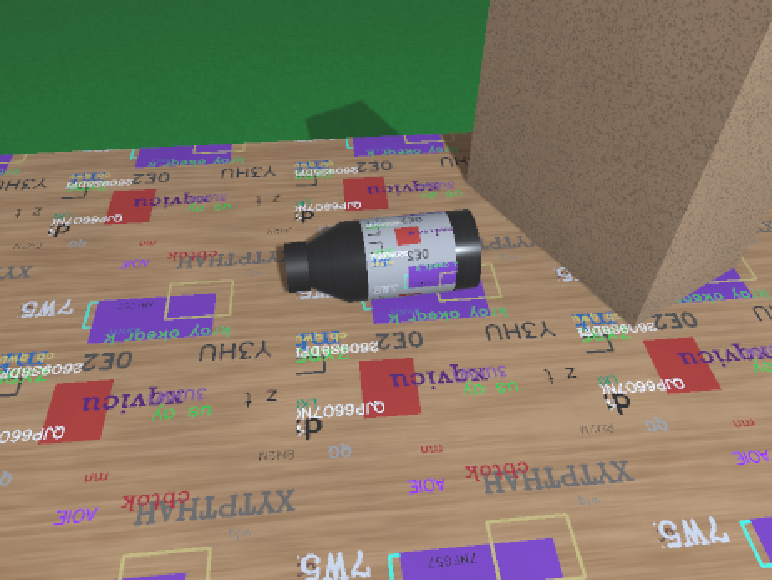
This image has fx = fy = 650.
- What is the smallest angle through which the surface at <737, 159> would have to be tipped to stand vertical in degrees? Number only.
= 0
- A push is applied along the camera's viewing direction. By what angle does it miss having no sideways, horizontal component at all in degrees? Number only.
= 42
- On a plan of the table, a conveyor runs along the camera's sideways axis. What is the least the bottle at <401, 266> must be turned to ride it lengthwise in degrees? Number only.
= 9
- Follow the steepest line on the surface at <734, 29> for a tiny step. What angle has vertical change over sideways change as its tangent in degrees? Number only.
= 90
